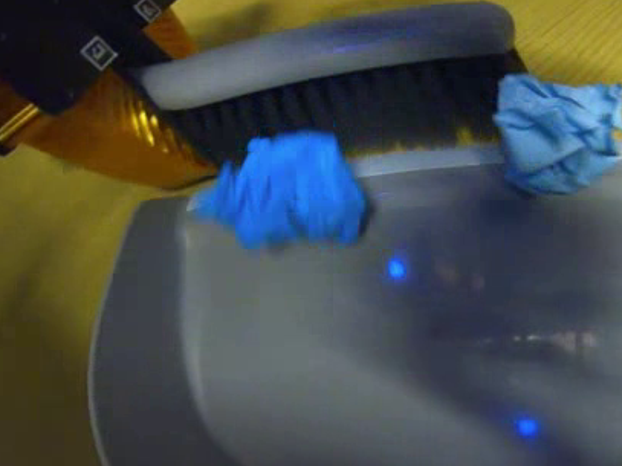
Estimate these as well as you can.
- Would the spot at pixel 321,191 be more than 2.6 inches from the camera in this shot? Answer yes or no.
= Yes.
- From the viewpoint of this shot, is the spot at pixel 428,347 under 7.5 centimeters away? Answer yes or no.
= No.
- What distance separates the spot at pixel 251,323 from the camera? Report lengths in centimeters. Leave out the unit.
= 15.9
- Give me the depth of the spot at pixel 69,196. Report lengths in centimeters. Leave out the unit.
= 27.3
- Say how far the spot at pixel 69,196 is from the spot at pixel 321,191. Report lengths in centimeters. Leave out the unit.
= 19.3
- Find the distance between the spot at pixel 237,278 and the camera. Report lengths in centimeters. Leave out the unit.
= 16.7
